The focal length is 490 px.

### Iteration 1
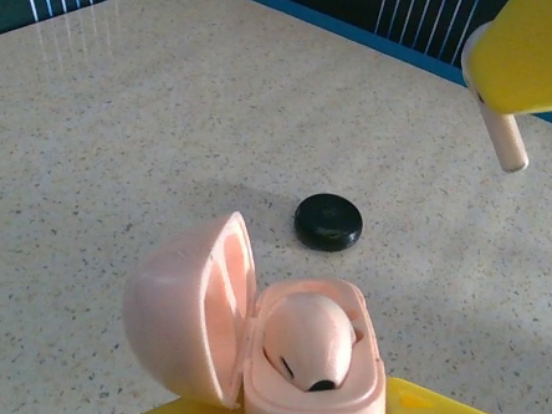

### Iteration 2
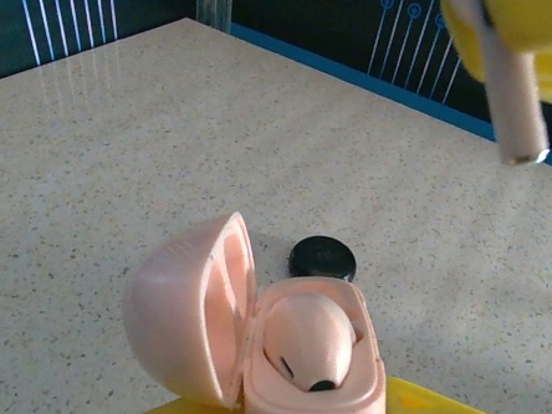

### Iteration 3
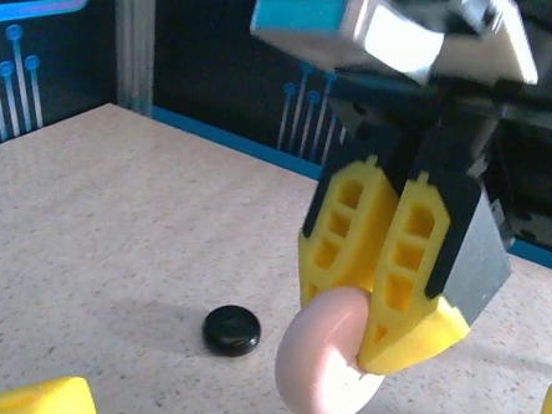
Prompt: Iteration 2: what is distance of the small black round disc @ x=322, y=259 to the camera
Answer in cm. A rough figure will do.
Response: 34cm.

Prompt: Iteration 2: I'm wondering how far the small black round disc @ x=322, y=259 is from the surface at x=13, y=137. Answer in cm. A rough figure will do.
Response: 30cm.

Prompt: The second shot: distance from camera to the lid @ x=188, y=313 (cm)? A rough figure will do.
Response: 6cm.

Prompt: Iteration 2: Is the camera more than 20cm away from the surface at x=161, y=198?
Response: Yes.

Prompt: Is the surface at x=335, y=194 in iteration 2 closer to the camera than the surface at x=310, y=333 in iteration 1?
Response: No.

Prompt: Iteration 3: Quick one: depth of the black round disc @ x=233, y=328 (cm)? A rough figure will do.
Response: 40cm.

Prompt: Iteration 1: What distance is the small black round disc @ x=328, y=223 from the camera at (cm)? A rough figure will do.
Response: 34cm.

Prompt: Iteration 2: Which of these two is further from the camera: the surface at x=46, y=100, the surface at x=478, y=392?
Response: The surface at x=46, y=100.

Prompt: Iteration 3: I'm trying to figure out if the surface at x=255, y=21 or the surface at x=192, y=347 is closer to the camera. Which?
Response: The surface at x=255, y=21.

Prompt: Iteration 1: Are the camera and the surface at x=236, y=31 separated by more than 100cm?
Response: No.

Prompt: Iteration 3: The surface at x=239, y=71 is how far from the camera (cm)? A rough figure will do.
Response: 72cm.

